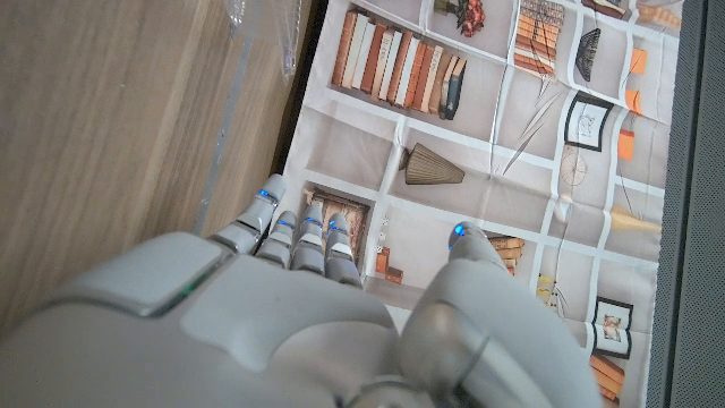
Query: farther from camera: the spot at column 606, row 321 or the spot at column 120, row 33?
Result: The spot at column 606, row 321 is deeper.
Query: Measure the spot at column 506, row 212 to the spot at column 451, row 141, straight line. [inches]
Result: Just about 7.2 in.
Query: I want the one farther from the camera, the spot at column 650, row 83 or the spot at column 451, row 141.
Result: The more distant is the spot at column 650, row 83.
